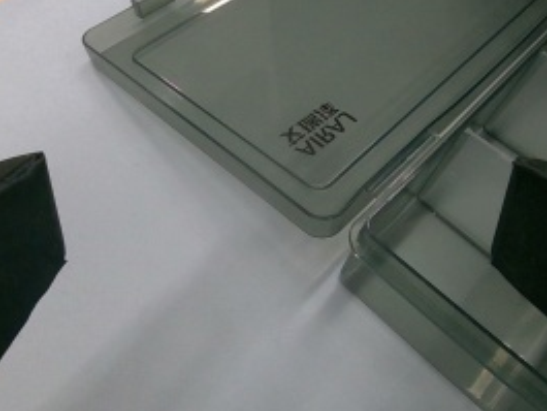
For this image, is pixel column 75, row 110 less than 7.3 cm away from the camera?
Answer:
No
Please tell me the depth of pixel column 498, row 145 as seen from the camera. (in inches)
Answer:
About 7.5 in from the camera.
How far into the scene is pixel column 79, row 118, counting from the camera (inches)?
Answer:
7.0 in from the camera.
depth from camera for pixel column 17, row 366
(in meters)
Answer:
0.133 m or so.
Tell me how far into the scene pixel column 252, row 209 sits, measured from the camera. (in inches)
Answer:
That's 6.6 in.
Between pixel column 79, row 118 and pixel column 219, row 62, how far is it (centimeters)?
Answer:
Approximately 6.3 cm.
